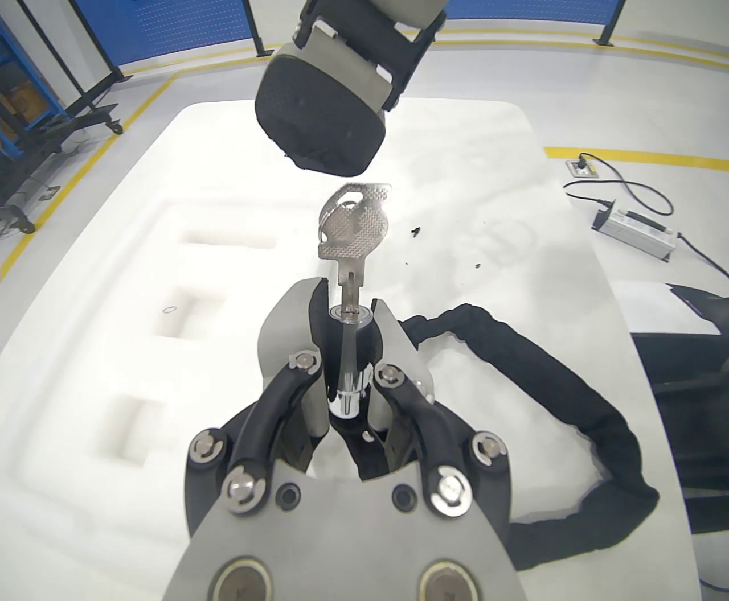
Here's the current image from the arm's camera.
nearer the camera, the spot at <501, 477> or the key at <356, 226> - the spot at <501, 477>
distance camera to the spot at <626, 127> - 136.8 cm
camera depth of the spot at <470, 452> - 6.9 cm
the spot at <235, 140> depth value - 40.5 cm
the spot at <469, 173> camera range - 34.4 cm
